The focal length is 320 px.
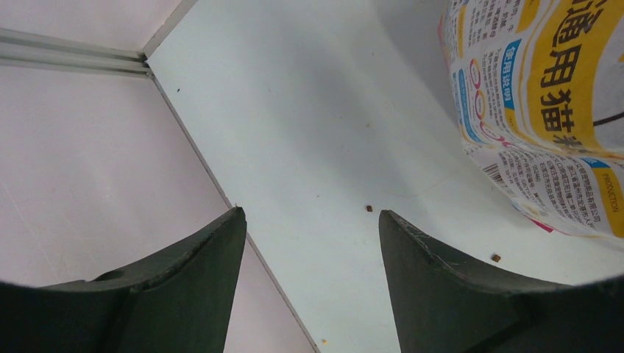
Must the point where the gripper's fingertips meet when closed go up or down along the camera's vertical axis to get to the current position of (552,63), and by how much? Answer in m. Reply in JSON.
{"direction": "up", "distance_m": 0.063}

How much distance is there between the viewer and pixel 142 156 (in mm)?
479

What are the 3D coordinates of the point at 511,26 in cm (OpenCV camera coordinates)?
(9.9, -7.5, 15.6)

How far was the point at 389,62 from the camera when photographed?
37.9 centimetres

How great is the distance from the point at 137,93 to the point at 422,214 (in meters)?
0.492

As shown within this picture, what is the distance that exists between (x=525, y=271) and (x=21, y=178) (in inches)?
22.80

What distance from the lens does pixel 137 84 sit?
1.763 ft

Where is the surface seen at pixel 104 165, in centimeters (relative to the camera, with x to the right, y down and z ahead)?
(-28.5, -1.6, 42.5)

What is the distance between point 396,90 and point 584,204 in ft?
0.780

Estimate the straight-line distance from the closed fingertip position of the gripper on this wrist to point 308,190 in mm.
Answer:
305

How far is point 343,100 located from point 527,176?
0.240 m

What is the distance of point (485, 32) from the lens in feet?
0.581

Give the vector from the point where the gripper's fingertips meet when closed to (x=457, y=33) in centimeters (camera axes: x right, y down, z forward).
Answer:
(10.1, -11.7, 6.6)

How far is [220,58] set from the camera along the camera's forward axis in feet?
1.530

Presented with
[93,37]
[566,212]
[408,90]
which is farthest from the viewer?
[93,37]

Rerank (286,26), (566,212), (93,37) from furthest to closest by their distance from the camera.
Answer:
(93,37), (286,26), (566,212)

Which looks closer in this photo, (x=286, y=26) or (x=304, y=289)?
(x=286, y=26)

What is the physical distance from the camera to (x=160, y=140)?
518mm

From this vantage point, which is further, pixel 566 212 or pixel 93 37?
pixel 93 37

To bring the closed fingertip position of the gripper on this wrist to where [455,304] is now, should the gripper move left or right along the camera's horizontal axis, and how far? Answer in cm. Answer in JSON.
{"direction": "right", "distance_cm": 3.3}

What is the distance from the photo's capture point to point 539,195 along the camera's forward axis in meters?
0.216

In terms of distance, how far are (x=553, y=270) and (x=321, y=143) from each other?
31.4cm

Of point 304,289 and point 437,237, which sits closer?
point 437,237

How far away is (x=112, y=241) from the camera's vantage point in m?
0.387

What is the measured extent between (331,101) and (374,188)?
12.9 centimetres

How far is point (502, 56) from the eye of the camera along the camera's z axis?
0.517ft

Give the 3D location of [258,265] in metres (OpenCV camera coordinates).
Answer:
(-0.092, 0.145, 0.523)
